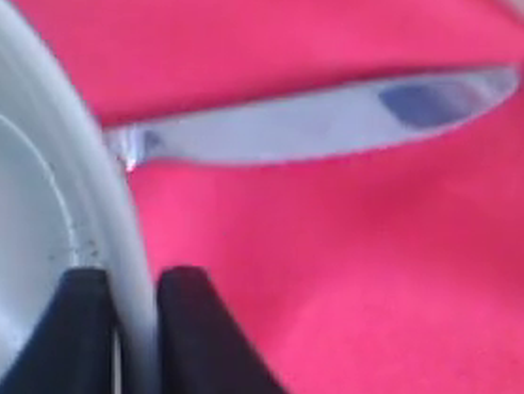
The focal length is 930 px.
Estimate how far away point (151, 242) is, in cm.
24.9
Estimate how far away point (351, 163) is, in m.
0.243
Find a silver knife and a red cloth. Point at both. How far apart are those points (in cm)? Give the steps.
Silver knife: pixel (360, 115), depth ≈ 24.5 cm
Red cloth: pixel (494, 304), depth ≈ 22.4 cm
Difference across the image ≈ 5.2 cm
Depth difference = 24.5 − 22.4 = 2.1 cm
Distance = √(difference across the image² + depth difference²) = √(5.2² + 2.1²) = 5.6 cm
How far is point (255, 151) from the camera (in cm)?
24.9
